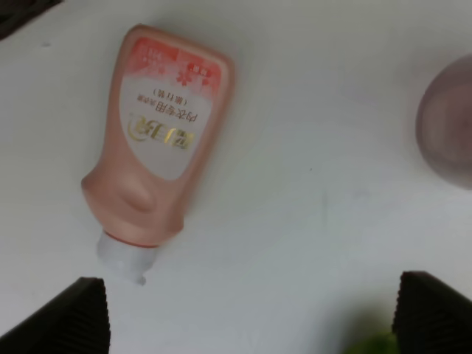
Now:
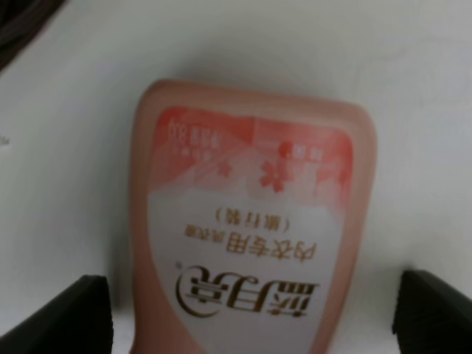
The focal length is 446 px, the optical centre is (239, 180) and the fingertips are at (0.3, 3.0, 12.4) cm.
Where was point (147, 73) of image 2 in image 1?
[133, 23]
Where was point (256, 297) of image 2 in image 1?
[165, 135]
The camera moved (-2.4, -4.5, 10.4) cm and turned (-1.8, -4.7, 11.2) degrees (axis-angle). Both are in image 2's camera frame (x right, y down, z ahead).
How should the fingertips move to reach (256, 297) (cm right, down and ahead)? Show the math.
Same point in image 1: (165, 135)
Lens distortion: small
Without the rotation = (165, 135) rotated by (1.8, 4.7, -11.2) degrees = (193, 133)
Shift in y = 133 - 297 = -164 px
Pixels from centre = 133 - 180 = -47 px
Depth = (focal length · move down - pixels from centre · move ahead) / shift = (446 · (-4.5) - (-47) · 10.4) / (-164) = (-2007 - (-488.8)) / (-164) = -1518.2 / (-164) = 9.3 cm
Right of the camera = (x - centre x) · depth / focal length = (256 - 239) · 9.3 / 446 = 0.4 cm
Down from the camera = (y - centre y) · depth / focal length = (297 - 180) · 9.3 / 446 = 2.4 cm
Offset = (right, down, depth) - fingertips = (0.4, 2.4, 9.3) - (0.3, 3.0, 12.4) = (0.1, -0.6, -3.1) cm
Between the fingers? maybe
